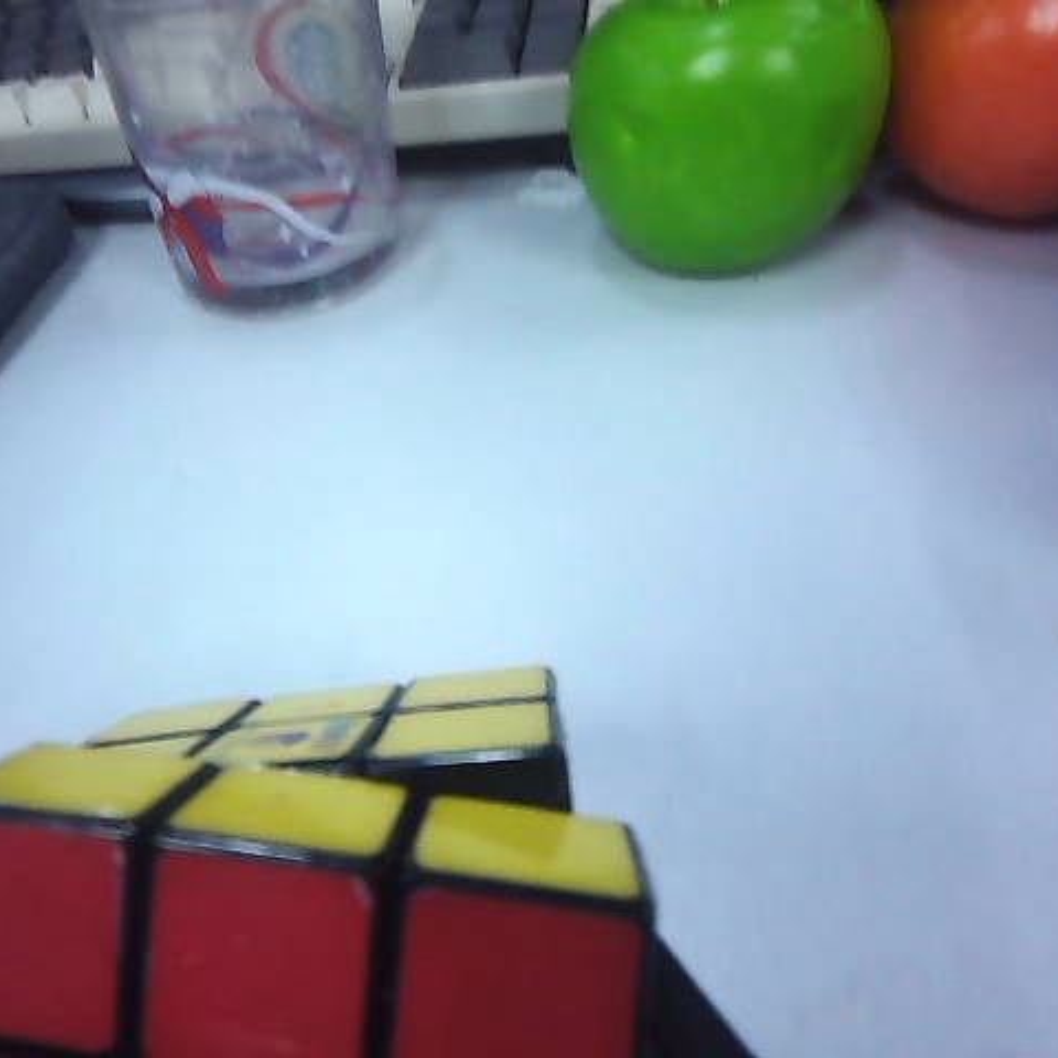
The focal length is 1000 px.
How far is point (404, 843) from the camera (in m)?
0.075
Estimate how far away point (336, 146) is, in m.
0.269
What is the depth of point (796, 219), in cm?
25.3
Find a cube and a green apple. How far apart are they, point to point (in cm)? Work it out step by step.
Cube: pixel (525, 913), depth: about 6.9 cm
Green apple: pixel (721, 115), depth: about 23.8 cm
Offset across the image: about 14.1 cm
Depth offset = 23.8 - 6.9 = 16.9 cm
Straight-line distance = sqrt(offset across the image^2 + depth offset^2) = sqrt(14.1^2 + 16.9^2) = 22.0 cm
